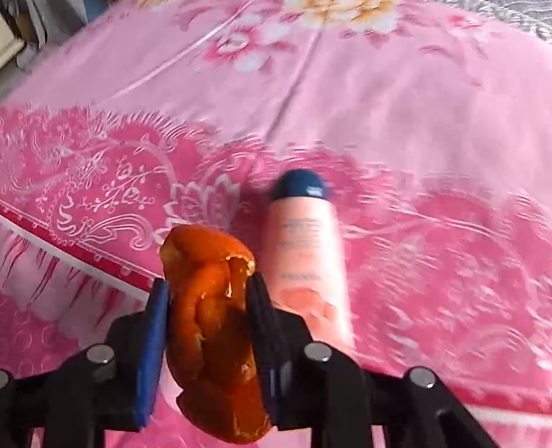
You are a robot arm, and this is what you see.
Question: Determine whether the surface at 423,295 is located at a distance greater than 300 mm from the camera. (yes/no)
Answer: no

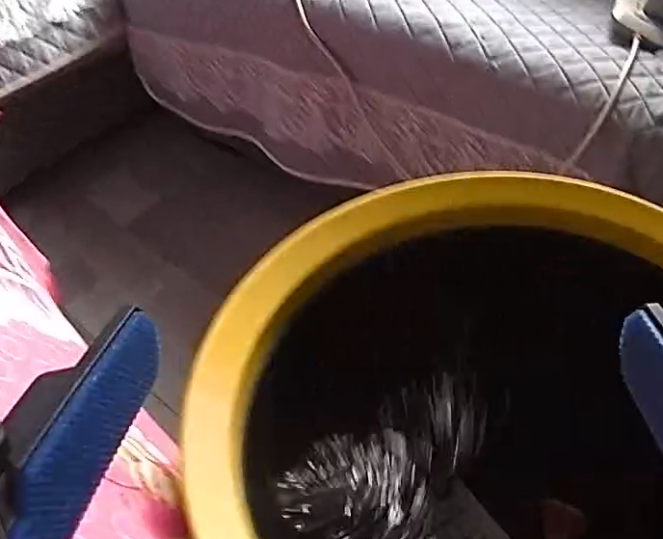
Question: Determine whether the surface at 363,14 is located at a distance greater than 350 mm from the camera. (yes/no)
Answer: yes

